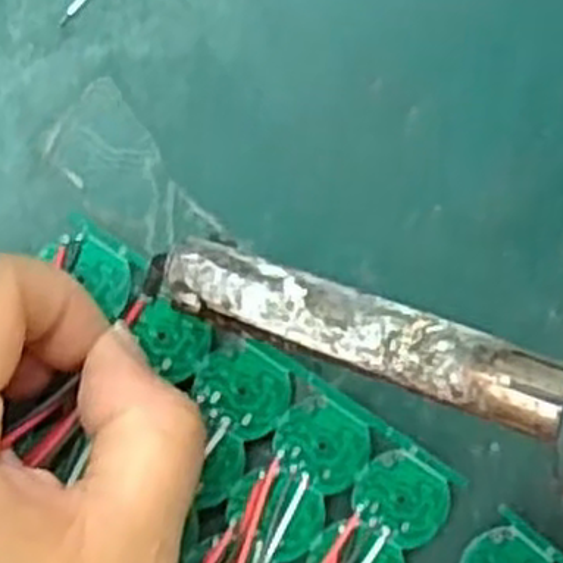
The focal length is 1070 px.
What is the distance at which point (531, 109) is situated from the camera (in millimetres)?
258

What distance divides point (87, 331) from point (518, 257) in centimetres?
10.3

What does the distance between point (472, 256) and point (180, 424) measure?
85 mm

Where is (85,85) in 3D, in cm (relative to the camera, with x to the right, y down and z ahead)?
(-4.5, -4.5, 24.6)

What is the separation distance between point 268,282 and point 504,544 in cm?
9.2

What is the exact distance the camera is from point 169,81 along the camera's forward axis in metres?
0.249

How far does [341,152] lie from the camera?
252mm

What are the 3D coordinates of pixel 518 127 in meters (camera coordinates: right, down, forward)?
(0.057, -0.037, 0.257)

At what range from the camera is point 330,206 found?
0.251 m

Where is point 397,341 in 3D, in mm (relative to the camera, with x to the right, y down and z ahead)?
(20, 10, 180)

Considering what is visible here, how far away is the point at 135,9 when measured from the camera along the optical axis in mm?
247

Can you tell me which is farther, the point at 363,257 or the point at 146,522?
the point at 363,257

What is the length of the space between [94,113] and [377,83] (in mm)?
66

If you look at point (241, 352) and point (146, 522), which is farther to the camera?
point (241, 352)

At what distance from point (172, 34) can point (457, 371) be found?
0.117 meters

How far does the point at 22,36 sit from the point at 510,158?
0.386 feet

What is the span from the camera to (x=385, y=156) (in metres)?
0.253

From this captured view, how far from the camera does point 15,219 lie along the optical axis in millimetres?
245

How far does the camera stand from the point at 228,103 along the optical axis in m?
0.250

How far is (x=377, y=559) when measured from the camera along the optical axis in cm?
24.1
